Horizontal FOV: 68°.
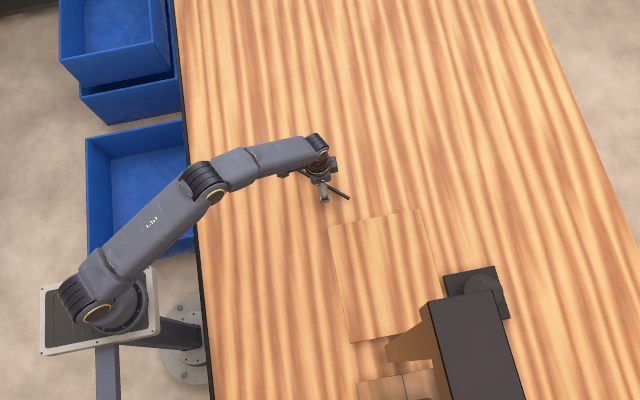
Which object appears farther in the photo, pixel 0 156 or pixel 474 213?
pixel 0 156

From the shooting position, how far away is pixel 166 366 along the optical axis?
1.92 m

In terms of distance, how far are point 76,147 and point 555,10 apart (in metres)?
2.49

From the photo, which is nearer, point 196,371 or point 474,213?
point 474,213

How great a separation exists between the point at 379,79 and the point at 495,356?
3.639ft

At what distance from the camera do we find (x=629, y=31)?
2340 mm

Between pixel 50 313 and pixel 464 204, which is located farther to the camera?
pixel 464 204

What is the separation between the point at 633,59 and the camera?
7.505 feet

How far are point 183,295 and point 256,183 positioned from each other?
3.165ft

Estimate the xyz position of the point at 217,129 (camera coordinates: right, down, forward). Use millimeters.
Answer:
(-298, -205, 1384)

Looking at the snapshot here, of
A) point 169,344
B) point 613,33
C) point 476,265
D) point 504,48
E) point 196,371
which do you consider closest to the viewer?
point 476,265

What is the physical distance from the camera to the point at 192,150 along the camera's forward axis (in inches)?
53.84

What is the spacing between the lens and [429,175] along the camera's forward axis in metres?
1.29

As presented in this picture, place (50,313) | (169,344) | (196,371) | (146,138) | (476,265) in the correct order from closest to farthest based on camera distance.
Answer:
(50,313) → (476,265) → (169,344) → (196,371) → (146,138)

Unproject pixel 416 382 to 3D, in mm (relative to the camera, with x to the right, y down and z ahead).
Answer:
(225, 426, 1112)

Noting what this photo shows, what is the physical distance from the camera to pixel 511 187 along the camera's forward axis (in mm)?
1266

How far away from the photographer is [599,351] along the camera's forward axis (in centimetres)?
112.0

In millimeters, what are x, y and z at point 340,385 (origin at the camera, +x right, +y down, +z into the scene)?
(49, 442, 1134)

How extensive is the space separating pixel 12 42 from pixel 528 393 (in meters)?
2.91

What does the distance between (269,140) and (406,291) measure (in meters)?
0.56

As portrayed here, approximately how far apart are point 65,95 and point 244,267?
5.841ft

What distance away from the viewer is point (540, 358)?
1.12 meters

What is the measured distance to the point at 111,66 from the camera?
2.03 meters
